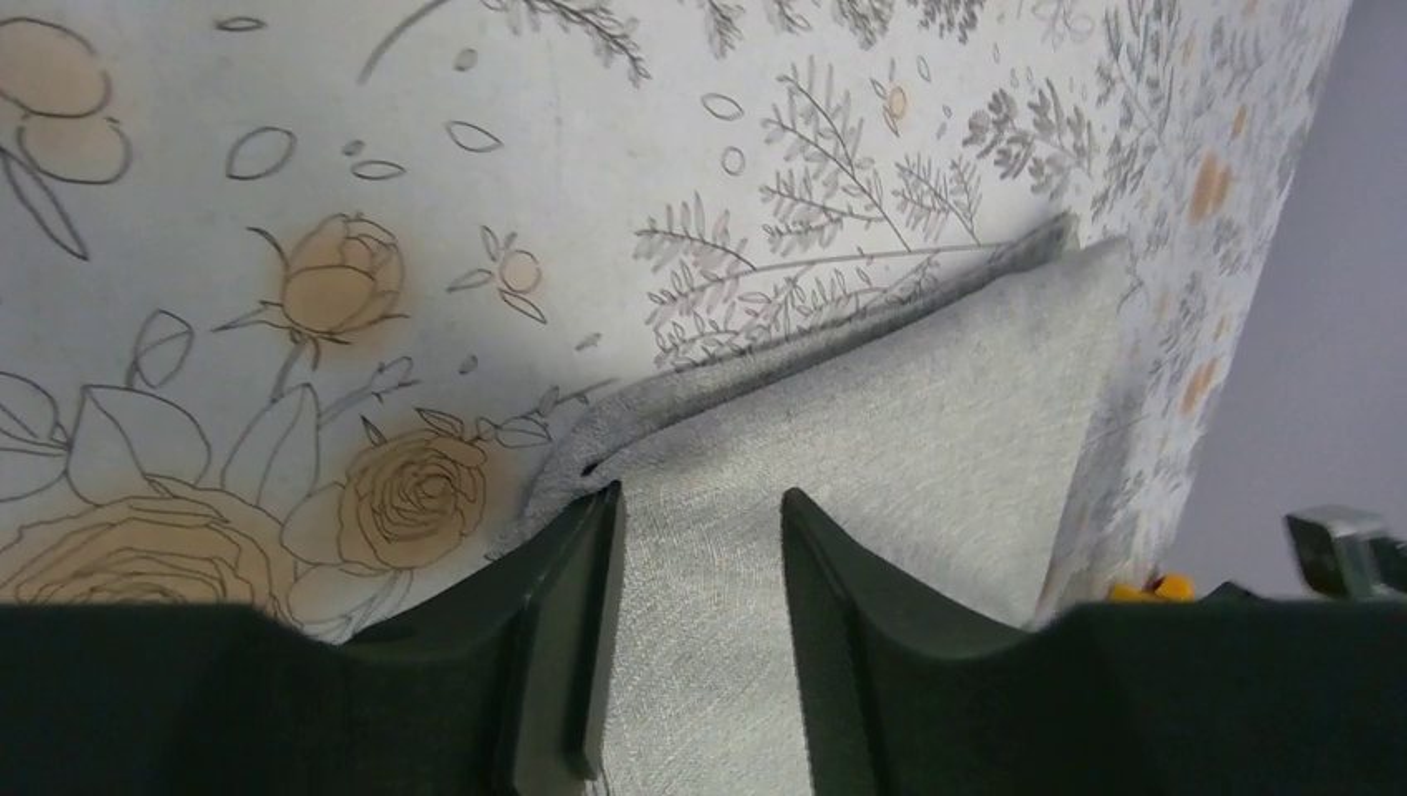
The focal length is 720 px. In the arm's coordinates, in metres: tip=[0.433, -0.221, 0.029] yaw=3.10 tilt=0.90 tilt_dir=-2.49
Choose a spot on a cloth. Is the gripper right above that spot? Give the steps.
Cloth: at (925, 431)
Spot straight below the gripper: (649, 472)
Gap right in the picture ≈ 0.115 m
Gap up in the picture ≈ -0.020 m, after correcting for the viewing angle (in raw pixels, the point is above the landing spot)
Picture right, in the arm's axes = (cos(yaw), sin(yaw)) = (cos(3.10), sin(3.10)) = (-0.999, 0.042)
Picture up, in the arm's axes = (-sin(yaw), cos(yaw)) = (-0.042, -0.999)
Move = gap right × picture right + gap up × picture up = 0.115 × (-0.999, 0.042) + (-0.020) × (-0.042, -0.999) = (-0.114, 0.025) m
Goal = tip + move = (0.433, -0.221) + (-0.114, 0.025) = (0.319, -0.196) m
Length of the move = √((-0.114)² + 0.025²) = 0.117 m
Lined up (within 0.02 m)? 0.117 ≥ 0.02, so no
